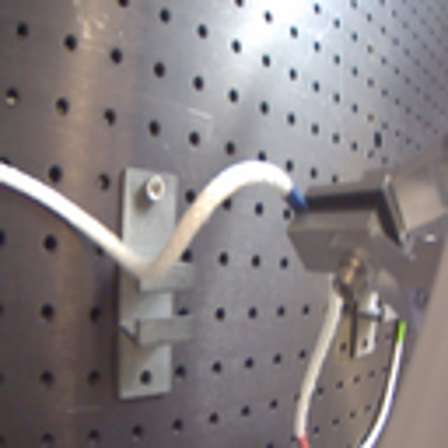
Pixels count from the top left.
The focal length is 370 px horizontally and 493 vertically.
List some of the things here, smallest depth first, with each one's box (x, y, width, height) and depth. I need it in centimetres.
white wire: [0, 161, 294, 123], 13.2 cm
metal bolt: [144, 175, 20, 28], 18.2 cm

